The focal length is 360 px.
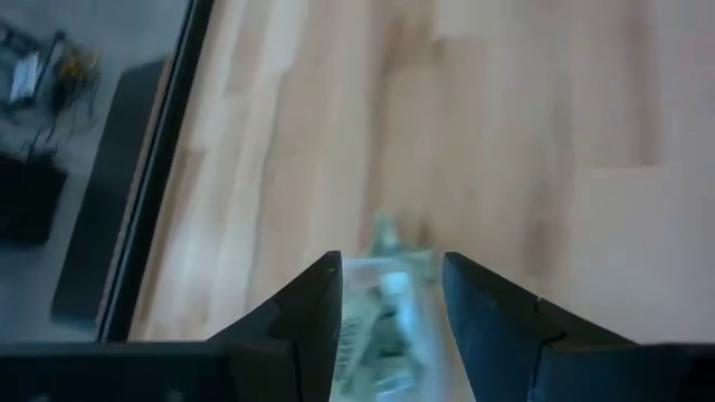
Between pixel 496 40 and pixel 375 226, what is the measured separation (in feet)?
0.509

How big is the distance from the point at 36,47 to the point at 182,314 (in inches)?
131.24

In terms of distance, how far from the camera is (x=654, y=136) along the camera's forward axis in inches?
7.70

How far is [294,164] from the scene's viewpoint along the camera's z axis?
11.87 inches

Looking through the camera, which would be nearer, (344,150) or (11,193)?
(344,150)

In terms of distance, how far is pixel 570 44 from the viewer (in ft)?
0.752

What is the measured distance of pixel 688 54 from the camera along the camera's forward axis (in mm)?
199

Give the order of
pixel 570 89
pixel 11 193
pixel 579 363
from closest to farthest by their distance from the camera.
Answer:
pixel 579 363 → pixel 570 89 → pixel 11 193

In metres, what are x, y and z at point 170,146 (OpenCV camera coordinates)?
(-0.197, -0.060, 0.373)

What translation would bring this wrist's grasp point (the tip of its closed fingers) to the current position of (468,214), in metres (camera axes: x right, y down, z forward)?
(0.058, -0.012, 0.118)

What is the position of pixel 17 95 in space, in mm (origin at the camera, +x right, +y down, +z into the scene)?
(-2317, -735, 2420)

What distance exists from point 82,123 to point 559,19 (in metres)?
2.797

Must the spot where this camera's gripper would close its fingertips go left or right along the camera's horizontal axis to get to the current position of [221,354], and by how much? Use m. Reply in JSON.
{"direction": "left", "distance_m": 0.024}

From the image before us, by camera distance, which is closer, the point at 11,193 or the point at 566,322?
the point at 566,322

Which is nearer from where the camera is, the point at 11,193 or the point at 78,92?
the point at 11,193

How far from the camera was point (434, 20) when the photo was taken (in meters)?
0.280

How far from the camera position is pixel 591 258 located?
193 millimetres

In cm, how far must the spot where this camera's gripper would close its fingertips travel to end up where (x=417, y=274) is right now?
12.3

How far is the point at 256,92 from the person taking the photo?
34.7 cm

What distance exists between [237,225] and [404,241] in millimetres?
153

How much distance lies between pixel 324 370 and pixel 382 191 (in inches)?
7.32

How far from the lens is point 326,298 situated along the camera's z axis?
78 millimetres

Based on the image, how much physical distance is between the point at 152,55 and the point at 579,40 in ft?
8.035

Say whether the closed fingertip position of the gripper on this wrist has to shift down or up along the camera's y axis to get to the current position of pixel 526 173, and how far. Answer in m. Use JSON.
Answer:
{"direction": "up", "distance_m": 0.038}

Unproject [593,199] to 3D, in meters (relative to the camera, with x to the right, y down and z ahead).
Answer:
(0.130, -0.003, 0.200)

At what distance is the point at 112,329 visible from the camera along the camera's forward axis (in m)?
0.323

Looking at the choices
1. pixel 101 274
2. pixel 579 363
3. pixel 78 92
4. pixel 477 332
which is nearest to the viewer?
pixel 579 363
